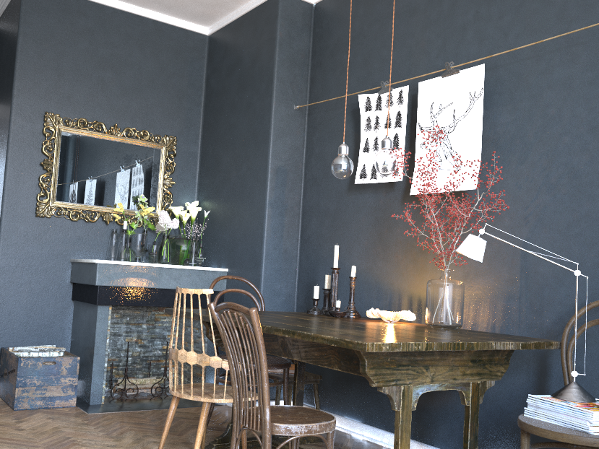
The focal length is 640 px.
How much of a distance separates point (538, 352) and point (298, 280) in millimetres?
1959

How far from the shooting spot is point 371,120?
3936 mm

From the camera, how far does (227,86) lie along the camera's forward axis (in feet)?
16.7

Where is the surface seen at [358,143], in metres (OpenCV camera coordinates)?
(0.38, -0.53, 4.17)

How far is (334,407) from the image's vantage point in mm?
4091

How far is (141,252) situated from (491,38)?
288cm

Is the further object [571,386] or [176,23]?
[176,23]

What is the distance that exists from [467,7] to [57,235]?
10.5ft

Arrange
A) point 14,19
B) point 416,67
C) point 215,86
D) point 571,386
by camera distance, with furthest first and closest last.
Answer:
1. point 215,86
2. point 14,19
3. point 416,67
4. point 571,386

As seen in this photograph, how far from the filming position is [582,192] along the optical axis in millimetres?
2869

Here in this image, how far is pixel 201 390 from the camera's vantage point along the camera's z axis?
2947 mm

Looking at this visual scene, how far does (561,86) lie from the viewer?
3006mm

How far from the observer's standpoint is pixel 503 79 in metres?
3.28

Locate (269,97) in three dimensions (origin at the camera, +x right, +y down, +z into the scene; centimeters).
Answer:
(-22, -90, 456)

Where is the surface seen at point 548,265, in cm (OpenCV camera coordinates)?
(114, 19, 297)

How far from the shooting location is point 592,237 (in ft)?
9.20

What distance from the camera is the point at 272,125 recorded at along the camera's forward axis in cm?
450

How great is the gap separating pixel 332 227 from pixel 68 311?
6.80ft

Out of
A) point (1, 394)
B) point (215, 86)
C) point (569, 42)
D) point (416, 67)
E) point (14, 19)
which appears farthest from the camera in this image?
point (215, 86)

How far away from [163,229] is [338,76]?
1.81 m

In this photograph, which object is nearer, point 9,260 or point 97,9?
point 9,260

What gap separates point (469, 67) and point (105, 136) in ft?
9.14

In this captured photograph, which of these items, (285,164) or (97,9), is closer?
(285,164)
